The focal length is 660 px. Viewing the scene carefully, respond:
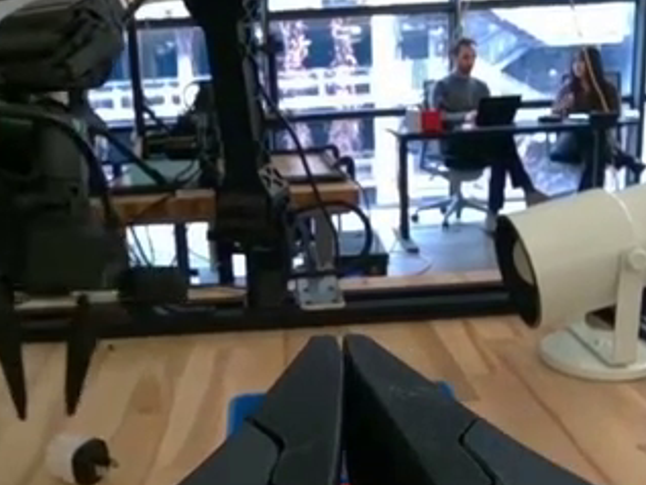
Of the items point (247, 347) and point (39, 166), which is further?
point (247, 347)

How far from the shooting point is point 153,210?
1686mm

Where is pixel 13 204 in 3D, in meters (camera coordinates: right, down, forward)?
(-0.197, -0.024, 0.410)

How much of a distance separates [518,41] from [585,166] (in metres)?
1.043

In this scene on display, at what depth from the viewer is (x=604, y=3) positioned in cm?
424.4

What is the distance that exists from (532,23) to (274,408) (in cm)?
461.7

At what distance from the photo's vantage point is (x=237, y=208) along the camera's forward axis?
70.4 centimetres

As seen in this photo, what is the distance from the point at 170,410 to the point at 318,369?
0.511 meters

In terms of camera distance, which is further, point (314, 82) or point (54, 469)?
point (314, 82)

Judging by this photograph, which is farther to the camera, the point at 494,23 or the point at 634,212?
the point at 494,23

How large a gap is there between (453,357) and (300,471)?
0.613 meters

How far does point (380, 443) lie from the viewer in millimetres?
80

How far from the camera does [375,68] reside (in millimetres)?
4296

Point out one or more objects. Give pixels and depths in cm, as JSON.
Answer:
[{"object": "cube", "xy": [72, 461], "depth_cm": 46.0}]

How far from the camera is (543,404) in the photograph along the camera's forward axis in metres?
0.554

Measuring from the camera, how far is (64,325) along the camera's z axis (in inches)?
29.48

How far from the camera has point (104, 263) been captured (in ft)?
1.332

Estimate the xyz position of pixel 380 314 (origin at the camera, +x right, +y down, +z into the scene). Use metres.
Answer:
(0.063, 0.082, 0.758)
